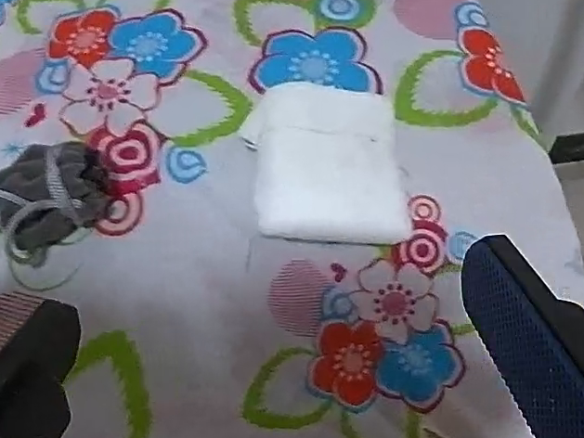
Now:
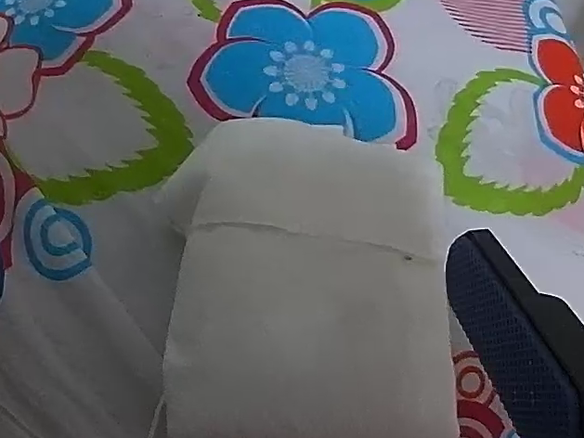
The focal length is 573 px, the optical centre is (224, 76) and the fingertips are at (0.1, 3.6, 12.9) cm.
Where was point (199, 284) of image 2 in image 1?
[266, 156]
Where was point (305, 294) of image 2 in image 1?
[321, 158]
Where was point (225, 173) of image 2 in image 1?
[274, 107]
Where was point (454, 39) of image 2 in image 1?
[405, 37]
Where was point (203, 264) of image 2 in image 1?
[269, 151]
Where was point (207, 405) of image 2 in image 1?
[279, 216]
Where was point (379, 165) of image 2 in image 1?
[358, 99]
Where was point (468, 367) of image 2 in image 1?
[422, 203]
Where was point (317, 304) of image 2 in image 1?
[328, 162]
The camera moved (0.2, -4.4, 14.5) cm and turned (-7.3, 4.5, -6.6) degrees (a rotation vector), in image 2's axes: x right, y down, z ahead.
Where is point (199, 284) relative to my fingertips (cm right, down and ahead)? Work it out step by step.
Same point in image 1: (266, 156)
Lens distortion: small
With the camera's turn undone = (266, 156) rotated by (7.3, -4.5, 6.6) degrees = (216, 84)
Parallax in y = 84 - 284 = -200 px
Pixels from centre = 84 - 76 = 8 px
Depth = (focal length · move down - pixels from centre · move ahead) / parallax = (573 · (-4.4) - 8 · 14.5) / (-200) = (-2521.2 - 116) / (-200) = -2637.2 / (-200) = 13.2 cm
Right of the camera ≈ -0.6 cm
Down from the camera ≈ 5.0 cm
From the fingertips = (right, down, depth) - fingertips = (-0.6, 5.0, 13.2) - (0.1, 3.6, 12.9) = (-0.7, 1.4, 0.3) cm
Between the fingers? maybe
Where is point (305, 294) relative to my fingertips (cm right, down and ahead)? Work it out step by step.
Same point in image 1: (321, 158)
Lens distortion: large, but it has little effect on this depth
With the camera's turn undone = (321, 158) rotated by (7.3, -4.5, 6.6) degrees = (269, 92)
Parallax in y = 92 - 294 = -202 px
Pixels from centre = 92 - 76 = 16 px
Depth = (focal length · move down - pixels from centre · move ahead) / parallax = (573 · (-4.4) - 16 · 14.5) / (-202) = (-2521.2 - 232) / (-202) = -2753.2 / (-202) = 13.6 cm
Right of the camera ≈ 2.1 cm
Down from the camera ≈ 5.5 cm
From the fingertips = (right, down, depth) - fingertips = (2.1, 5.5, 13.6) - (0.1, 3.6, 12.9) = (2.0, 1.9, 0.7) cm
Between the fingers? no
